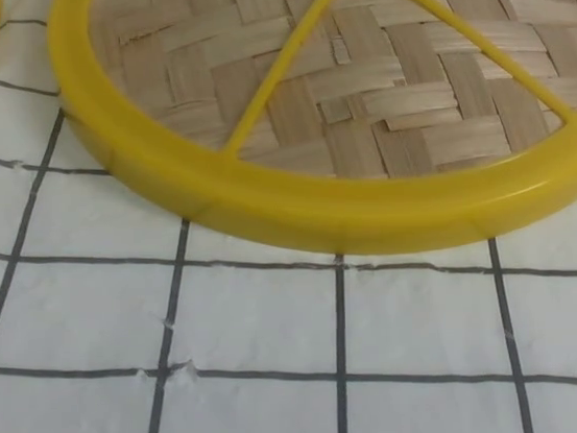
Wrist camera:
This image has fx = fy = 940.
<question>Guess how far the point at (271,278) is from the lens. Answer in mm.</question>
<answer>about 281 mm</answer>
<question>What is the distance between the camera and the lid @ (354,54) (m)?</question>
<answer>about 0.310 m</answer>
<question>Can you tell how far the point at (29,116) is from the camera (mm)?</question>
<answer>about 332 mm</answer>
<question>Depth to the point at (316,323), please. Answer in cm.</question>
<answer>about 27.0 cm</answer>
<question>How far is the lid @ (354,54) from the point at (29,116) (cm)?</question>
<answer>about 11.5 cm</answer>
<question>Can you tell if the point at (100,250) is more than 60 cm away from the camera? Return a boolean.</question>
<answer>false</answer>
